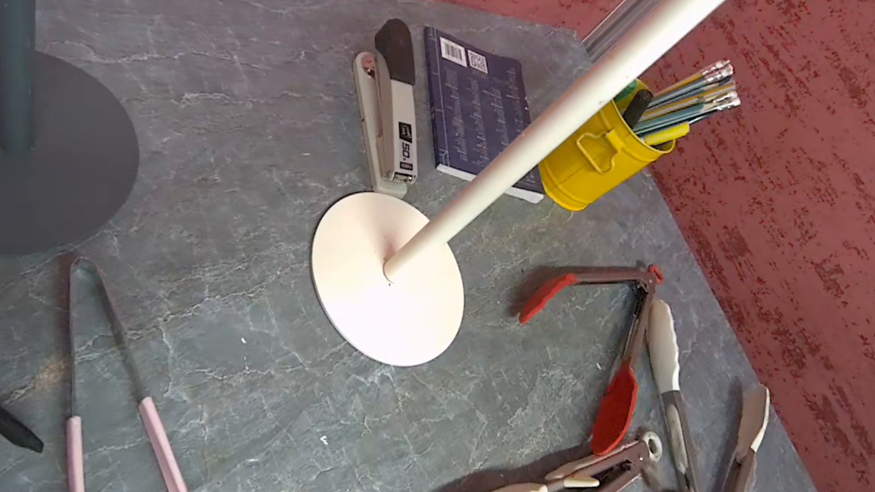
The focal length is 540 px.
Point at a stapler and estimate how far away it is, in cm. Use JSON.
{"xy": [385, 71], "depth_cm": 47.6}
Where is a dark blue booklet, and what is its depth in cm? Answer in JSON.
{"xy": [480, 111], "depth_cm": 58.4}
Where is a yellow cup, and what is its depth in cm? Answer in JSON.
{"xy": [602, 154], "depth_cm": 53.5}
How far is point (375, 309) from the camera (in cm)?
40.8
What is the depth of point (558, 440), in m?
0.45
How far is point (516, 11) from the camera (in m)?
0.72
